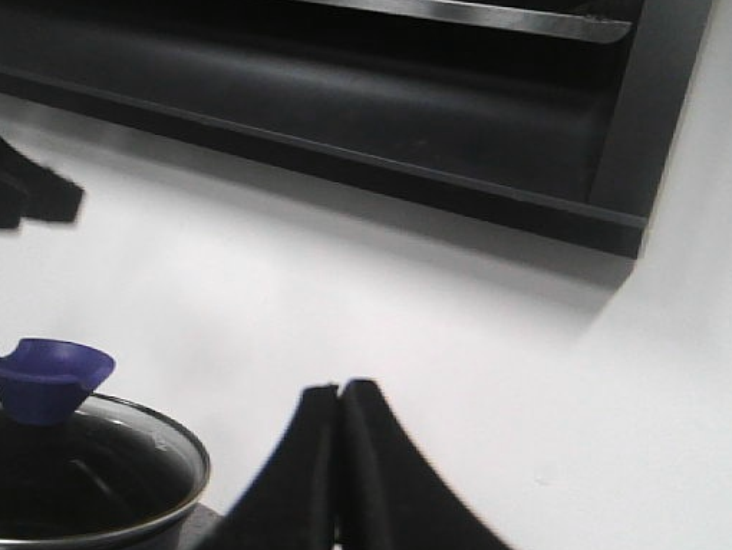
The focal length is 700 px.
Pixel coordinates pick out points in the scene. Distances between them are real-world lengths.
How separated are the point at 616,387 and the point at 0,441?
36.8 centimetres

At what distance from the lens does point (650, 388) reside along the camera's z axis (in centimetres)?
47.0

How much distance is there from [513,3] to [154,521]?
367 mm

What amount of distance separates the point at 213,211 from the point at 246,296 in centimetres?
8.3

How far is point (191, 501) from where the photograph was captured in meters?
0.329

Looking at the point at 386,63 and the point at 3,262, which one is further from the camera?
the point at 3,262

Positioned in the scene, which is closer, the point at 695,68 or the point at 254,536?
the point at 254,536

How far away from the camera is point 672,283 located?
0.462 m

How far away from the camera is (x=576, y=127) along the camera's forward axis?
1.450 ft

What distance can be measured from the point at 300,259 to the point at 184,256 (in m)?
0.124

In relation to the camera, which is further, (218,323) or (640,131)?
(218,323)

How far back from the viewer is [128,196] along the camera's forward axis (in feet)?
2.180

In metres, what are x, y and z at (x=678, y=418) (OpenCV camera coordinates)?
(0.199, 0.091, 0.464)

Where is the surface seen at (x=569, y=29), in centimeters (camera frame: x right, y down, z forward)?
(12.0, -14.5, 41.5)

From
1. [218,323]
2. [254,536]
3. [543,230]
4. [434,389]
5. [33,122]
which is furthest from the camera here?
[33,122]

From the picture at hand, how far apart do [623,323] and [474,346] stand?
0.103 m

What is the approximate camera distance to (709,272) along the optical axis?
1.484 feet

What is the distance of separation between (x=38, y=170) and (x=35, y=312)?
442 millimetres

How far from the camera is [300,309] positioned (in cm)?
58.3

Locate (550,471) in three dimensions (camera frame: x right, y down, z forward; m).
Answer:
(0.127, 0.135, 0.498)

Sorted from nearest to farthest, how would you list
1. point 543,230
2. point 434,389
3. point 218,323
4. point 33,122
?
1. point 543,230
2. point 434,389
3. point 218,323
4. point 33,122

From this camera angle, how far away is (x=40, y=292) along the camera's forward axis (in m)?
0.716

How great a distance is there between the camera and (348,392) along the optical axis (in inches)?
4.23
